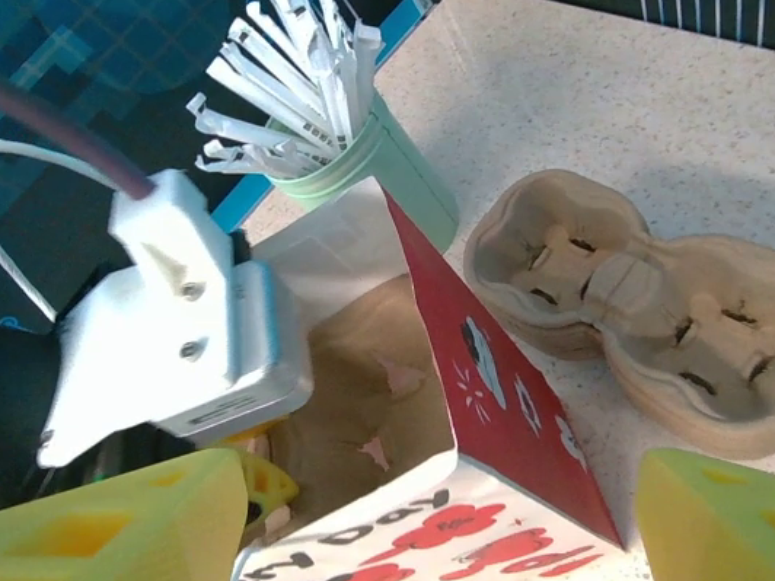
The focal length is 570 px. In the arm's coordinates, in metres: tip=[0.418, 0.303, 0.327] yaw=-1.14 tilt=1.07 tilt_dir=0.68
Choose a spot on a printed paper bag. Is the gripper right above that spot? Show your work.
Printed paper bag: at (481, 500)
Going straight down, the gripper lands at: (655, 579)
Offset right in the picture ≈ -0.026 m
Offset up in the picture ≈ 0.013 m
Picture right, in the arm's axes = (cos(yaw), sin(yaw)) = (cos(-1.14), sin(-1.14)) = (0.418, -0.909)
Picture up, in the arm's axes = (-sin(yaw), cos(yaw)) = (0.909, 0.418)
Move = offset right × picture right + offset up × picture up = -0.026 × (0.418, -0.909) + 0.013 × (0.909, 0.418) = (0.001, 0.029) m
Goal = tip + move = (0.418, 0.303) + (0.001, 0.029) = (0.419, 0.332) m
Distance to move = √(0.001² + 0.029²) = 0.029 m
Lined up (within 0.02 m)? 0.029 ≥ 0.02, so no
